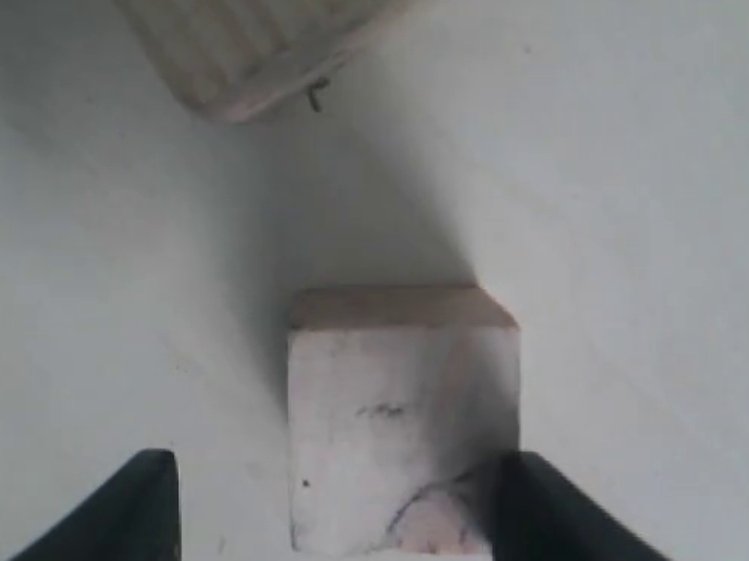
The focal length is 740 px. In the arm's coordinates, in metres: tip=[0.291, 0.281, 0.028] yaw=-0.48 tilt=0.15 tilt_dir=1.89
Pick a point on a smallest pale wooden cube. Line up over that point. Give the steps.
Smallest pale wooden cube: at (403, 419)
Spot straight below the gripper: (333, 490)
Offset right in the picture ≈ 0.011 m
Offset up in the picture ≈ 0.012 m
Picture right, in the arm's axes = (cos(yaw), sin(yaw)) = (cos(-0.48), sin(-0.48)) = (0.887, -0.462)
Picture up, in the arm's axes = (-sin(yaw), cos(yaw)) = (0.462, 0.887)
Move = offset right * picture right + offset up * picture up = 0.011 * (0.887, -0.462) + 0.012 * (0.462, 0.887) = (0.015, 0.006) m
Target = tip + move = (0.291, 0.281) + (0.015, 0.006) = (0.306, 0.287) m
Distance to move = sqrt(0.015^2 + 0.006^2) = 0.016 m
Lined up to begin with (within 0.02 m)? 0.016 < 0.02, so yes
